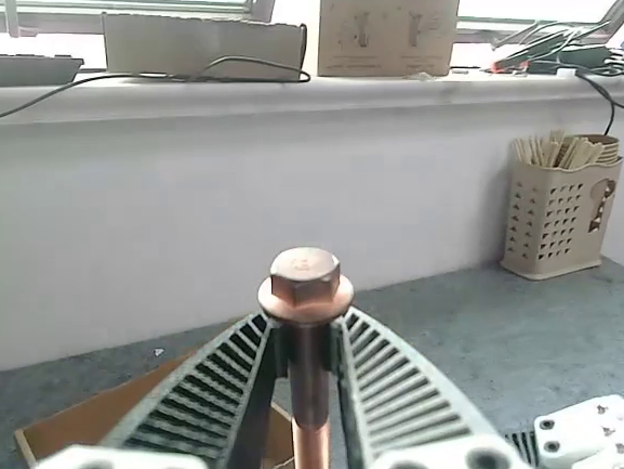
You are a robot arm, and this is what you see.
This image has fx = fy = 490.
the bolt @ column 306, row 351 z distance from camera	121mm.
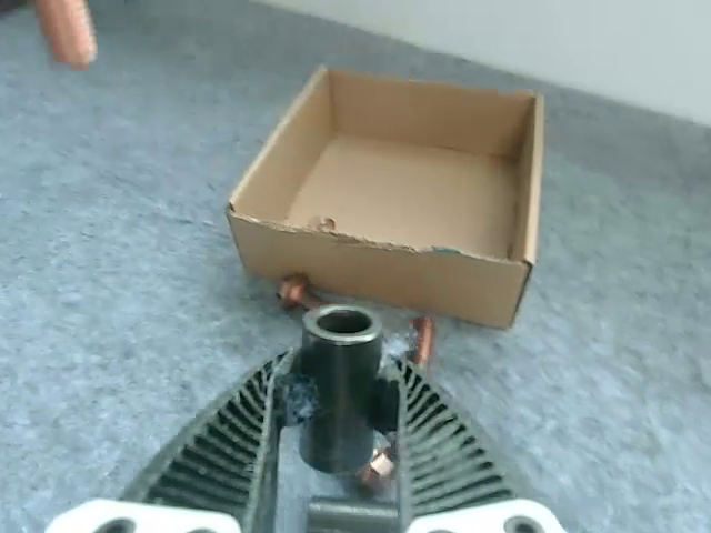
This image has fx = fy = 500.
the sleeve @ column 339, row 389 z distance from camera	108mm.
